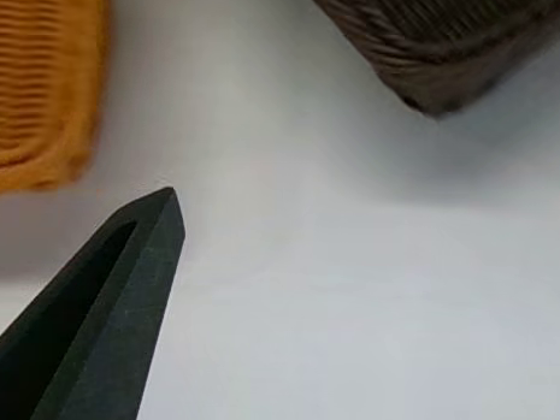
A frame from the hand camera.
Between the surface at [487, 343] and the surface at [40, 128], which is nearer the lens? The surface at [487, 343]
Report the depth value at the surface at [313, 149]. [cm] Roughly is fine. 42cm
What's the distance between the surface at [40, 128] and the surface at [306, 142]? [cm] Roughly is fine. 15cm
From the camera's point of view, which is nearer: the surface at [473, 42] or the surface at [416, 281]? The surface at [473, 42]
Work out how far the surface at [202, 222] is from the camera's viewpoint. [cm] Roughly is fine. 42cm
how far is the surface at [202, 222] from the surface at [313, 149] in real life
[cm] Roughly is fine. 7cm
